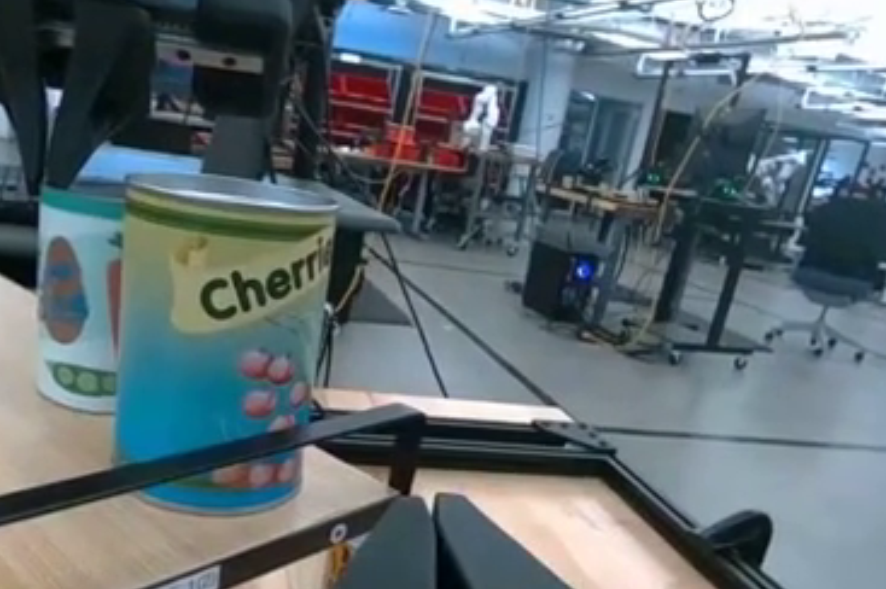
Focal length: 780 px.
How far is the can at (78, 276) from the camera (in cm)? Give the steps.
True size ~ 8.7 cm
Opposite edges: (75, 408), (81, 186)
Apparent size = sqrt((81 - 75)**2 + (408 - 186)**2) = 222 px
Depth = focal length * true size / apparent size = 780 * 8.7 / 222 = 30.6 cm
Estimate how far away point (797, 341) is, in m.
5.147
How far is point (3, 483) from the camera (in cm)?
25.0
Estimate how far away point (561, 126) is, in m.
5.238
